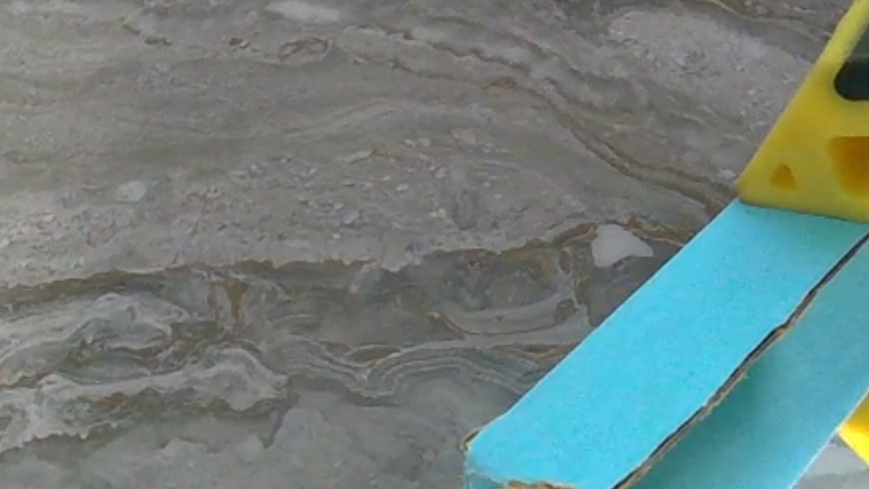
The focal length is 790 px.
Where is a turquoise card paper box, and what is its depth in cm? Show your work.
Pixel: (693, 409)
Opposite edges: (648, 283), (809, 462)
Size in the image = sqrt((809 - 648)^2 + (462 - 283)^2) = 241 px
Real size: about 3.4 cm
Depth = focal length * real size / size in the image = 790 * 3.4 / 241 = 11.1 cm
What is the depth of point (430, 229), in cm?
28.6
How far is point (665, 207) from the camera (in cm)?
29.6
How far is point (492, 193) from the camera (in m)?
0.296
